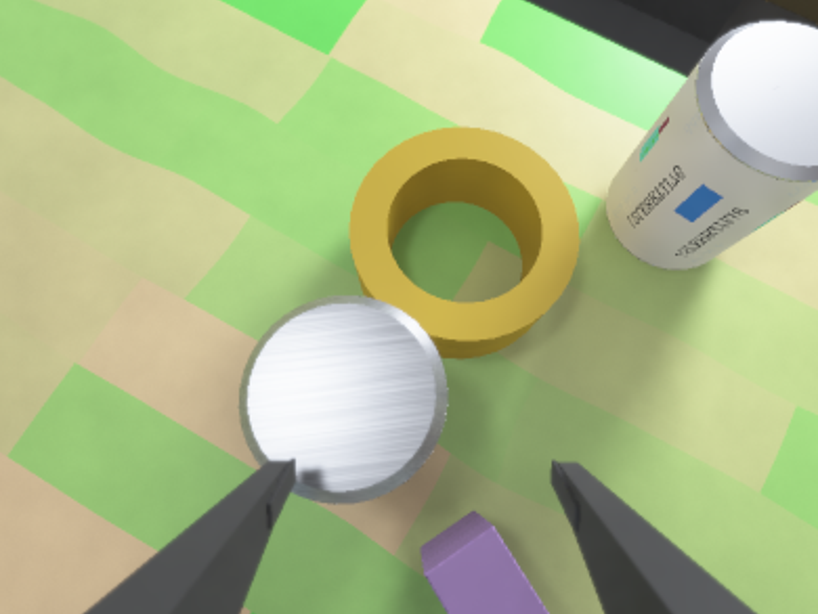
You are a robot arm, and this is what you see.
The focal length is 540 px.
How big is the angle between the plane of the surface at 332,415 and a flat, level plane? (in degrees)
0
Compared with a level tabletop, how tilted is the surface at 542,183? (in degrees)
0
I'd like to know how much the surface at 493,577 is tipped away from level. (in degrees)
0
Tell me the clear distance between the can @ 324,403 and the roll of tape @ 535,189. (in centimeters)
1
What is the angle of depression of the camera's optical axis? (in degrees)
74
